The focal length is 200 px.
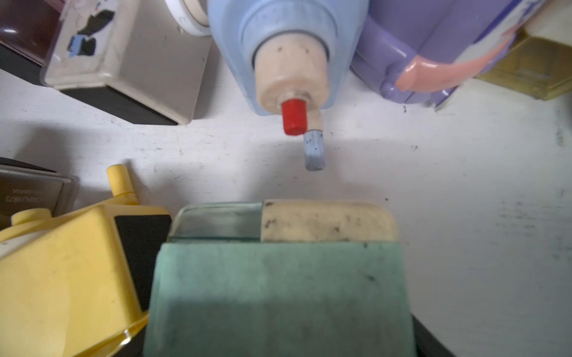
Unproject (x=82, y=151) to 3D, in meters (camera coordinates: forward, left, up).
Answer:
(0.142, 0.143, 0.017)

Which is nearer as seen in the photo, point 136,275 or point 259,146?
point 136,275

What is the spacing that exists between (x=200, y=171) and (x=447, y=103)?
15.7cm

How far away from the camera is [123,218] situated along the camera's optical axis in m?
0.095

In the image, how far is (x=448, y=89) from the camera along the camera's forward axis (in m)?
0.104

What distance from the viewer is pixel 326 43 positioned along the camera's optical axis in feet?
0.215

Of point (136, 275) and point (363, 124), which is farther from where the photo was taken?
point (363, 124)

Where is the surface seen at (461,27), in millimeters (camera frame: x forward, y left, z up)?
(73, -65, 51)

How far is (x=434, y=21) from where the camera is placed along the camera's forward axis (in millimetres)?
75

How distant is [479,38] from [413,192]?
0.241 ft

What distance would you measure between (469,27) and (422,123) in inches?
2.41

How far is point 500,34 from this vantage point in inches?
2.95

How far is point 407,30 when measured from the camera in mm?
83

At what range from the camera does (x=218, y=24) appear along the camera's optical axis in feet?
0.214

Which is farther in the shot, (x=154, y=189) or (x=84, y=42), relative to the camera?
(x=154, y=189)

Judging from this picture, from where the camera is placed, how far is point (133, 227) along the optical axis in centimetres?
9.7

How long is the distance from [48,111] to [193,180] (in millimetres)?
127
